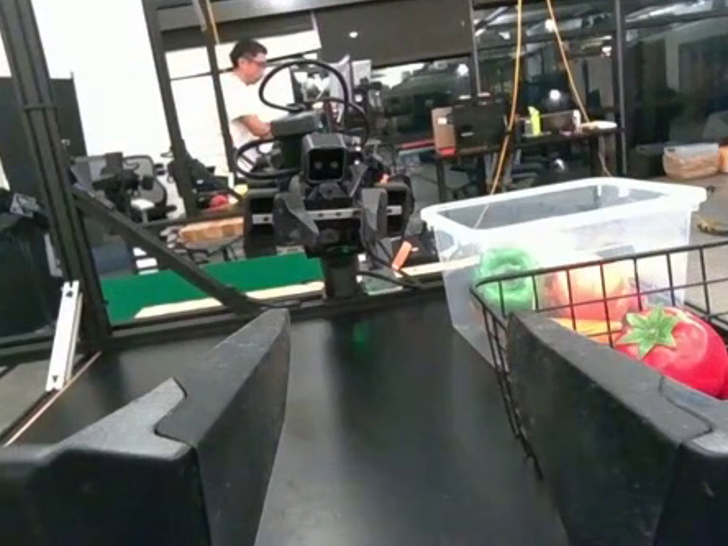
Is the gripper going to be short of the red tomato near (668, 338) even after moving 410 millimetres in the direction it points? no
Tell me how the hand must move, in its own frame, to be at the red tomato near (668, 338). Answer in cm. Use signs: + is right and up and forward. (+18.9, -12.2, +21.0)
